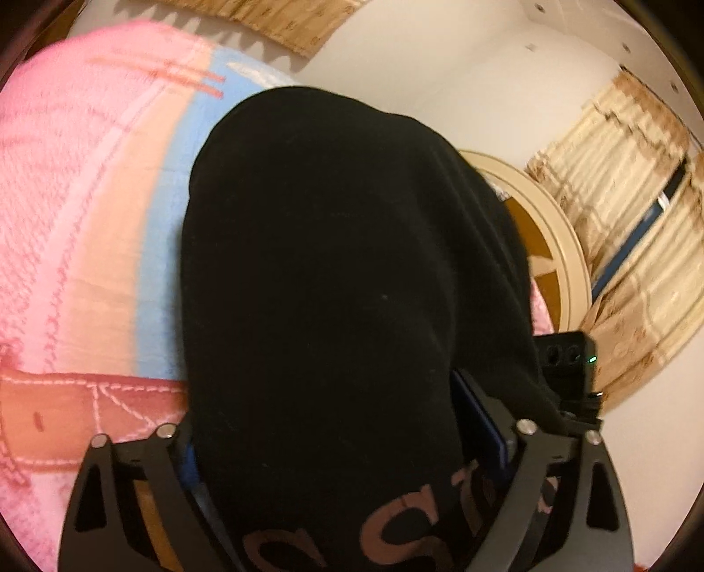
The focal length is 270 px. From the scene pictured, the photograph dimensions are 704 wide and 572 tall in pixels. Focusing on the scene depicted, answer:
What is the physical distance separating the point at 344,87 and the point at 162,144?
6.550ft

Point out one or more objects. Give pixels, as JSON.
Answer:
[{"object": "green light", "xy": [592, 359]}, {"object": "black garment", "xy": [335, 280]}]

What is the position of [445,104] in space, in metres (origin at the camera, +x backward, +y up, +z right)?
(-1.586, 1.525, 0.793)

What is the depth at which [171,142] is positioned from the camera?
17.4cm

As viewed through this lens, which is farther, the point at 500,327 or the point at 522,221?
the point at 522,221

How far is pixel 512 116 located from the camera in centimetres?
121.2

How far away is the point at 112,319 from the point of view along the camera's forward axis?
8.7cm

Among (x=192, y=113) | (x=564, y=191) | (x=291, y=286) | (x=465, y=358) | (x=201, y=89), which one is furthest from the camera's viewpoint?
(x=564, y=191)

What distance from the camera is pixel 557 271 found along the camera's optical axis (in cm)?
105.3

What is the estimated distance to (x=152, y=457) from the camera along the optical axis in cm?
5.4

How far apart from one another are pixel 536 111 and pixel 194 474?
2099 mm

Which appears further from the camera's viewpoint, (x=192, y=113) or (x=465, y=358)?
(x=192, y=113)

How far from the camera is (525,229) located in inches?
47.18

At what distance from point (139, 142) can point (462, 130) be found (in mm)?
1982

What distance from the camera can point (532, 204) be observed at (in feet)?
3.818

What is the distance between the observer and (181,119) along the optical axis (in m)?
0.202

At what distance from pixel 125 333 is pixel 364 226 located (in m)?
0.110

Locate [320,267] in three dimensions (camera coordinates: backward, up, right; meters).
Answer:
(-0.083, 0.010, -0.007)
